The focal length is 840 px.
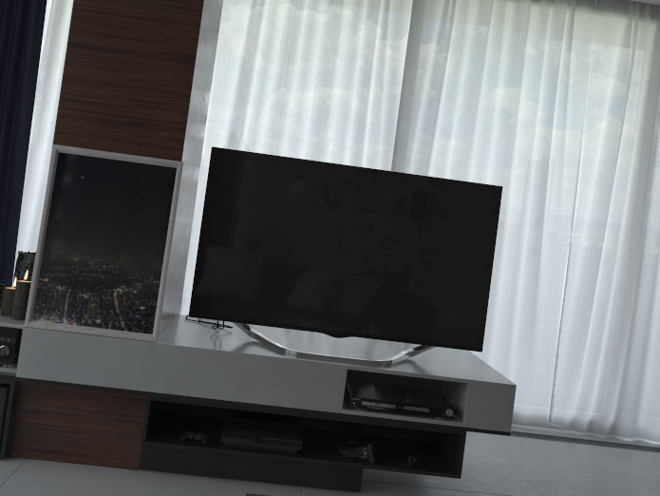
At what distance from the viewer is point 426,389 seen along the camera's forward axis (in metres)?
3.80

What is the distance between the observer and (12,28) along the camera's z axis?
15.1ft

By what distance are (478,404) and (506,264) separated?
1.72m

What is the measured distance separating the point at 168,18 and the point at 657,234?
10.4ft

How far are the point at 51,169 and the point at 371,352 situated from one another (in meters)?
1.54

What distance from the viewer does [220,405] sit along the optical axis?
129 inches

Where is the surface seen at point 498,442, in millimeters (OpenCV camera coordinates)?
(893, 1026, 4519)

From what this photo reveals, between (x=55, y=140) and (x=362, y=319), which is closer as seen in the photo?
(x=55, y=140)

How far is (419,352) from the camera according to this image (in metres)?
3.67

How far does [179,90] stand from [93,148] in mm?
402

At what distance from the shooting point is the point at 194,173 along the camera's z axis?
3.83 m

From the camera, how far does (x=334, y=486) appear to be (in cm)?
338

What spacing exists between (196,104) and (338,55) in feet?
5.08

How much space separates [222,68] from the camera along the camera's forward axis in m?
4.75

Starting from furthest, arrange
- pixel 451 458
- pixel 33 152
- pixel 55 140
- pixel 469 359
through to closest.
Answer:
1. pixel 33 152
2. pixel 469 359
3. pixel 451 458
4. pixel 55 140

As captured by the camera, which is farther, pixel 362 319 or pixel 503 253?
pixel 503 253

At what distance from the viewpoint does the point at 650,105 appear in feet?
16.1

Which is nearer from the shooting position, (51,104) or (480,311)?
(480,311)

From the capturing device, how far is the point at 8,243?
4.64 meters

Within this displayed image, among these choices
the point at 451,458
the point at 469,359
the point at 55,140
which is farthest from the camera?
the point at 469,359

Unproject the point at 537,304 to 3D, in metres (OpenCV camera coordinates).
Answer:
(1.21, 0.33, 4.90)

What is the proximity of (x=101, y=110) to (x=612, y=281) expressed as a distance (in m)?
3.17

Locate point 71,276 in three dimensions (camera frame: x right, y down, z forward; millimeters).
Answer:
(-988, 105, 3248)
